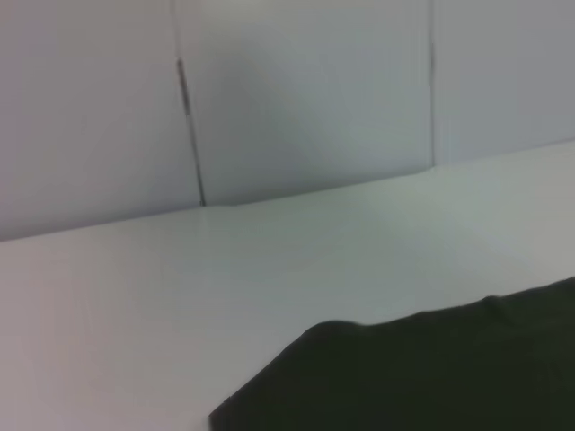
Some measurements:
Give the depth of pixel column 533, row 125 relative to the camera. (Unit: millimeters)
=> Around 898 mm.
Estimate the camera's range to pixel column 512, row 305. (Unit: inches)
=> 18.7 in from the camera.
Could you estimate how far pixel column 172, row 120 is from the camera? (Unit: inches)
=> About 29.4 in from the camera.
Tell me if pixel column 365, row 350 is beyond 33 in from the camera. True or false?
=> false
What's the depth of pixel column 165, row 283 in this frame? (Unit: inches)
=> It's roughly 23.0 in from the lens.
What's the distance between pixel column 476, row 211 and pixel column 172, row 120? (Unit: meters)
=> About 0.417 m, straight-line.
